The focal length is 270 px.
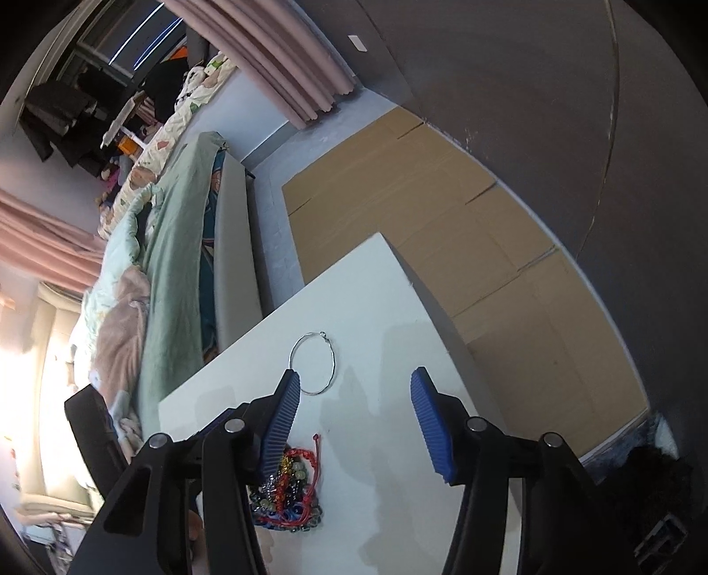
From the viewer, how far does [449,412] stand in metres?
0.08

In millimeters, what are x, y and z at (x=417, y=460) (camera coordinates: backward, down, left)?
(-151, 101, -40)

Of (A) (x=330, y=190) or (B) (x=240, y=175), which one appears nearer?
(A) (x=330, y=190)

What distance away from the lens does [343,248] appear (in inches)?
34.15

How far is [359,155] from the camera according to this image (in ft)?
3.29

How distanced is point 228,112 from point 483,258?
4.906ft

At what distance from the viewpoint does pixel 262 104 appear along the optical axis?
1.17m

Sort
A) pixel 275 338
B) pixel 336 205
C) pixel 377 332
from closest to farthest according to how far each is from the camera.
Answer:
pixel 377 332 < pixel 275 338 < pixel 336 205

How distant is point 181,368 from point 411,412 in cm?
47.9

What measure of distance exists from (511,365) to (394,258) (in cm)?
46.3

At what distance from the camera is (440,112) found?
2.258 ft

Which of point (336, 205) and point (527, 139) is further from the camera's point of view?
point (336, 205)

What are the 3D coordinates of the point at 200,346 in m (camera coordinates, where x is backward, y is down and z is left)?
(-0.524, 0.096, 0.336)

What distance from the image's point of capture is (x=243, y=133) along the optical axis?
128.1cm

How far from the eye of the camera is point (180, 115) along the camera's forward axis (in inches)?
39.94

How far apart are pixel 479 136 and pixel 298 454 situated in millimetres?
805

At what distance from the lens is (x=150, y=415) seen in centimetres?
37.0

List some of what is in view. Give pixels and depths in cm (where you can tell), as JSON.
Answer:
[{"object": "table", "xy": [390, 465], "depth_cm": 15.8}, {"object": "hoop", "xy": [312, 364]}]
